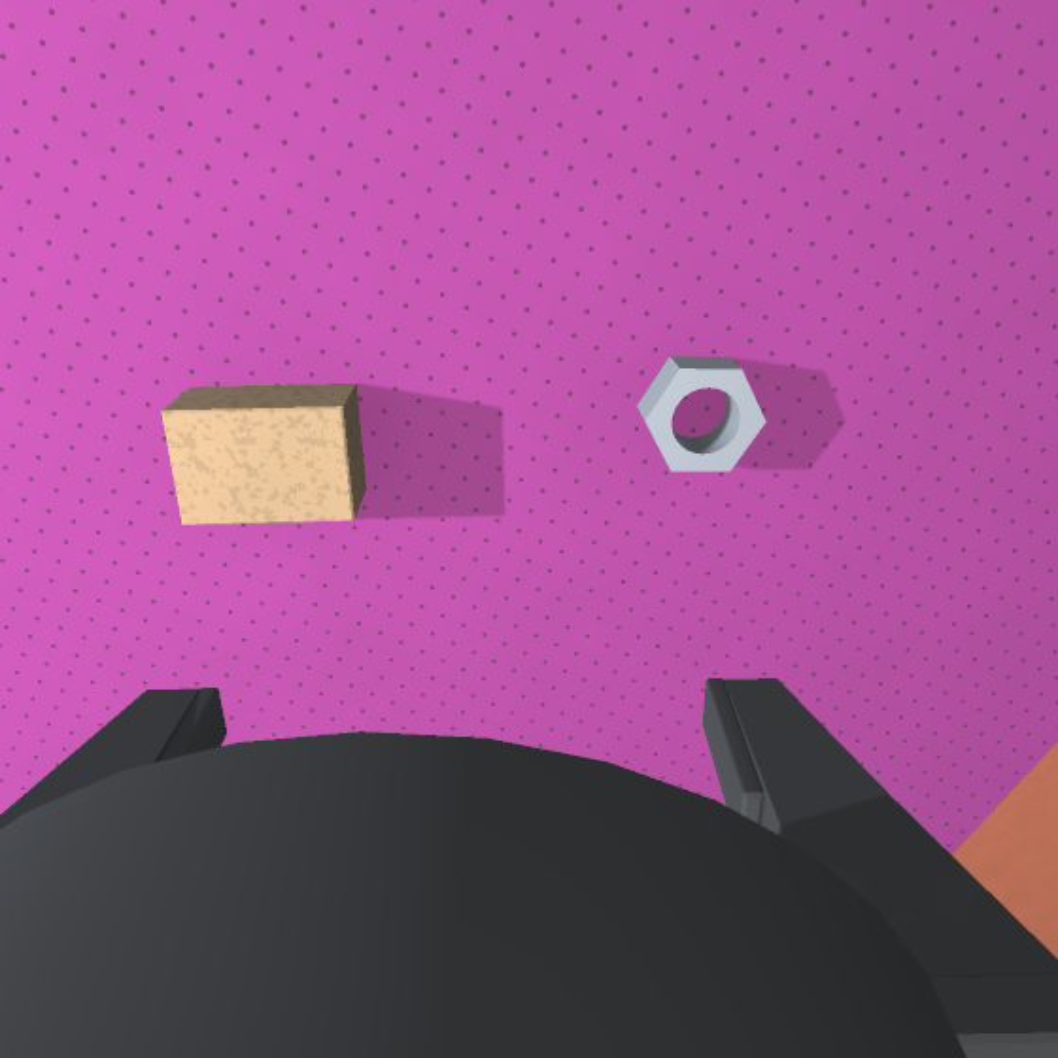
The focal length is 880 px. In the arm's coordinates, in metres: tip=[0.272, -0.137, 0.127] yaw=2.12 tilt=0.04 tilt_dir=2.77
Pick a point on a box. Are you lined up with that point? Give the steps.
Box: pixel (267, 454)
Where the gripper would land: (484, 352)
Gap right in the picture ~ -0.077 m
Gap up in the picture ~ -0.026 m
Picture right, in the arm's axes = (cos(yaw), sin(yaw)) = (cos(2.12), sin(2.12)) = (-0.522, 0.853)
Picture up, in the arm's axes = (-sin(yaw), cos(yaw)) = (-0.853, -0.522)
Move = gap right * picture right + gap up * picture up = -0.077 * (-0.522, 0.853) + (-0.026) * (-0.853, -0.522) = (0.062, -0.052) m
Goal = tip + move = (0.272, -0.137) + (0.062, -0.052) = (0.334, -0.189) m
Length of the move = sqrt(0.062**2 + (-0.052)**2) = 0.081 m
Lined up (within 0.02 m)? 0.081 >= 0.02, so no
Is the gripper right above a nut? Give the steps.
Nut: pixel (718, 439)
Where the gripper would land: (484, 352)
Gap right in the picture ~ 0.087 m
Gap up in the picture ~ -0.032 m
Picture right, in the arm's axes = (cos(yaw), sin(yaw)) = (cos(2.12), sin(2.12)) = (-0.522, 0.853)
Picture up, in the arm's axes = (-sin(yaw), cos(yaw)) = (-0.853, -0.522)
Move = gap right * picture right + gap up * picture up = 0.087 * (-0.522, 0.853) + (-0.032) * (-0.853, -0.522) = (-0.018, 0.091) m
Goal = tip + move = (0.272, -0.137) + (-0.018, 0.091) = (0.254, -0.046) m
Length of the move = sqrt((-0.018)**2 + 0.091**2) = 0.093 m
Lined up (within 0.02 m)? 0.093 >= 0.02, so no
